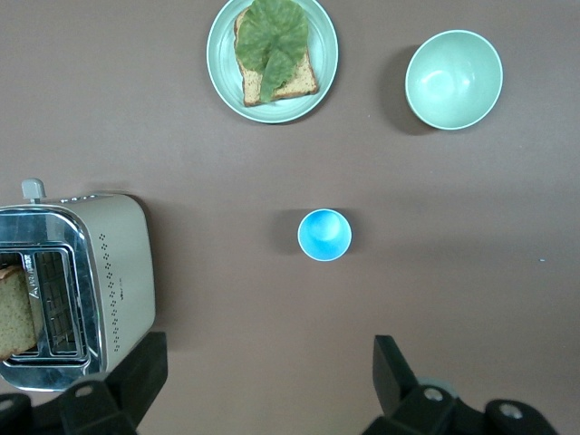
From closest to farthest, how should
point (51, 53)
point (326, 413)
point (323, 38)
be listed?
point (323, 38)
point (51, 53)
point (326, 413)

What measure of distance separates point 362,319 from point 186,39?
0.546 meters

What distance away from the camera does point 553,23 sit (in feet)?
1.730

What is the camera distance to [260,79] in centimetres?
52.9

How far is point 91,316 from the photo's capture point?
44.1cm

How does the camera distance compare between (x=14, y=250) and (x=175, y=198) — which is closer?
(x=14, y=250)

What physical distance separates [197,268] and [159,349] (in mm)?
479

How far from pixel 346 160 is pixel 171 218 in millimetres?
310

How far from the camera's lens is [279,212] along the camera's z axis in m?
0.590

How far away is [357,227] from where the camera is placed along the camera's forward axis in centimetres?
58.9

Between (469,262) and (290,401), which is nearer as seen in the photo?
(469,262)

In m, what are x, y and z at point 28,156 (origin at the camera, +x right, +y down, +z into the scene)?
(-0.447, -0.110, 0.589)

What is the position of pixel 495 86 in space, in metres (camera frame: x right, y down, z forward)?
(0.291, -0.194, 0.500)

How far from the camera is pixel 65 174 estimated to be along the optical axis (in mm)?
592

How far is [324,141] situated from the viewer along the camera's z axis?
1.869 ft

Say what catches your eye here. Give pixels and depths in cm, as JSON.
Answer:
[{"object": "toaster", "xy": [109, 273], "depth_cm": 46.6}]

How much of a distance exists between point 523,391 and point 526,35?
1.961ft

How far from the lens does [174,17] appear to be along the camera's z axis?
54.6 centimetres
